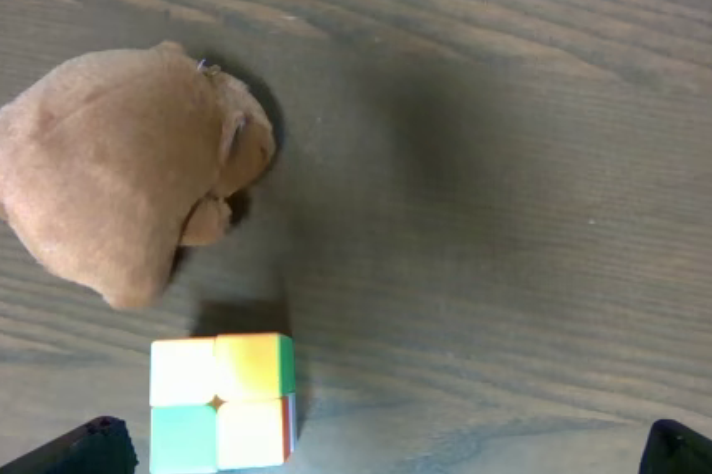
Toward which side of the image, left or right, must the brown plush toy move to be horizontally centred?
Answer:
Right
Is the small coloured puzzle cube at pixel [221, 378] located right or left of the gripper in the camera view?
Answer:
Left
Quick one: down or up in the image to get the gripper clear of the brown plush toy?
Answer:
Down
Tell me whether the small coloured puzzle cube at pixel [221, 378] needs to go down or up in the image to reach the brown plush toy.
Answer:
Up
